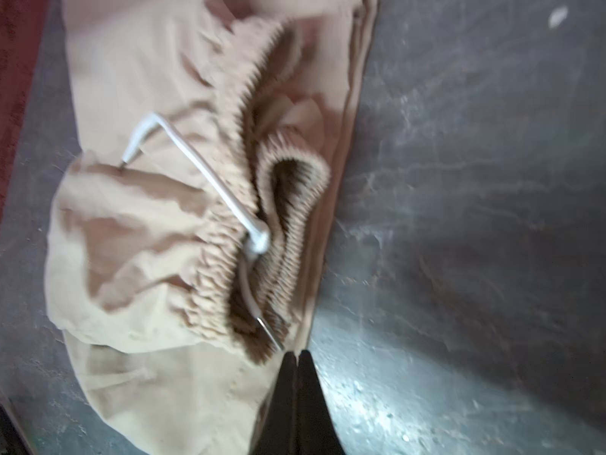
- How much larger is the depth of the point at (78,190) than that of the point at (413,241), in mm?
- Approximately 70mm.
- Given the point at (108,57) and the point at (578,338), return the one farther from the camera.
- The point at (108,57), I'd say.
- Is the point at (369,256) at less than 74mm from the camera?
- Nope.
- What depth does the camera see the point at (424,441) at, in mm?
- The depth is 129mm.
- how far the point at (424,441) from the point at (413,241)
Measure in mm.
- Around 91mm, point to point.
